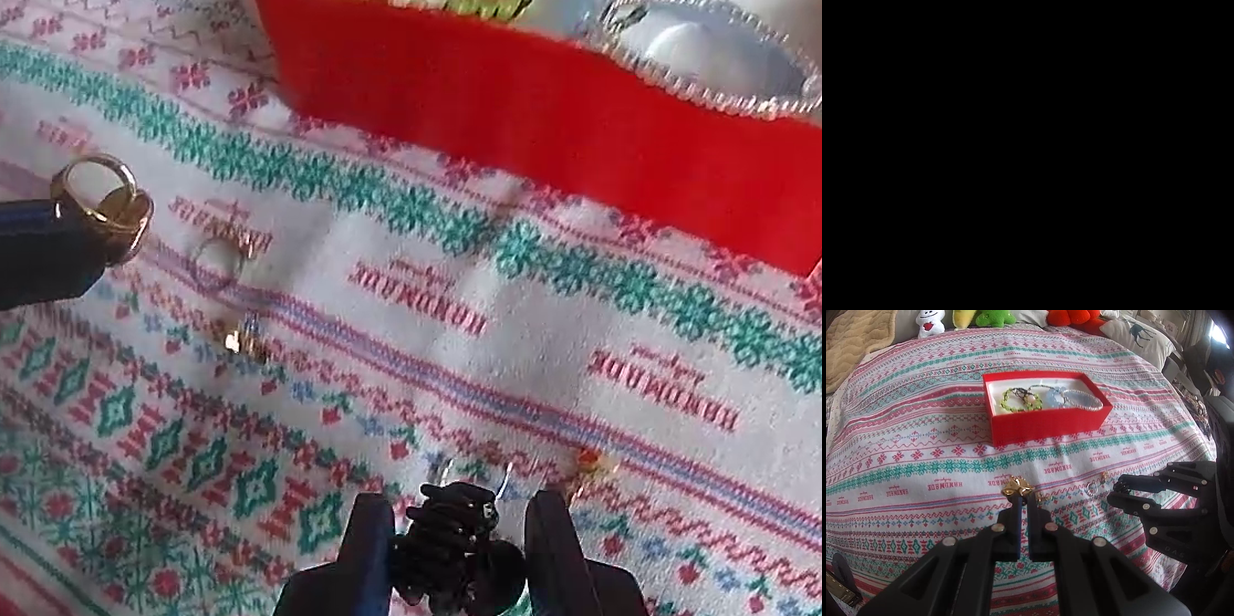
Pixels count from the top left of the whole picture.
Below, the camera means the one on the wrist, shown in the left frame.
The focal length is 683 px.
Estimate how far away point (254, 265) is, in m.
0.197
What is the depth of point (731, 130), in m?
0.151
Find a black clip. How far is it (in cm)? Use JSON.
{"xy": [454, 547], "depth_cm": 10.8}
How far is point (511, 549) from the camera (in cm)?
11.9
